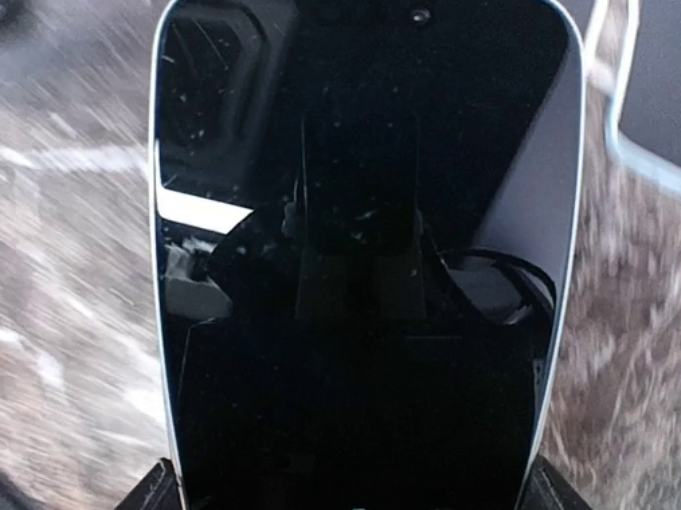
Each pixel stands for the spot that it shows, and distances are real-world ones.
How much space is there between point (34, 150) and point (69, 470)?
0.661ft

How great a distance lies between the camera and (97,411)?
21.1 cm

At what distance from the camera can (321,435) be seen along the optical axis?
0.073 meters

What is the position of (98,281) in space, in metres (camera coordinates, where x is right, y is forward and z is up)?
(-0.130, 0.224, -0.014)

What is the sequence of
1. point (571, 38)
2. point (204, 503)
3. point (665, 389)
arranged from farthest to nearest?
point (665, 389), point (204, 503), point (571, 38)

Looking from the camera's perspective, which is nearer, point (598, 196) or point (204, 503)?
point (204, 503)

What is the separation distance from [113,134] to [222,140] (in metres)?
0.219

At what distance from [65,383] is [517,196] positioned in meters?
0.249

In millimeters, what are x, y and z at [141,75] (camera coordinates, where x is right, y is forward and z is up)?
(-120, 247, 108)

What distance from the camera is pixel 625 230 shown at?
18.0 cm

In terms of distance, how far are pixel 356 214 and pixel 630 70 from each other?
200 millimetres

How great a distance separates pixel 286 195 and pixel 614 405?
177 millimetres

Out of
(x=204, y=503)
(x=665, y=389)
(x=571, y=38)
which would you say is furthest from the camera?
(x=665, y=389)

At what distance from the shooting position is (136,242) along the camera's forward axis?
0.734 ft

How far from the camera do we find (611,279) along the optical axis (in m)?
0.178

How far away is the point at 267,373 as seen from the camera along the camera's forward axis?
2.79 inches

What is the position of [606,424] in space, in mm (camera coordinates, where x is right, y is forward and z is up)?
(114, 166, -73)

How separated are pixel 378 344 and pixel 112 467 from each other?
0.208 meters

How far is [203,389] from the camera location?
72mm

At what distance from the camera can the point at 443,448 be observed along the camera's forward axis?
73mm

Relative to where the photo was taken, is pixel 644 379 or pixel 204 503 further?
pixel 644 379

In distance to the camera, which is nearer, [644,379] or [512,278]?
[512,278]

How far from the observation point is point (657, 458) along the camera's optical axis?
15.8 centimetres
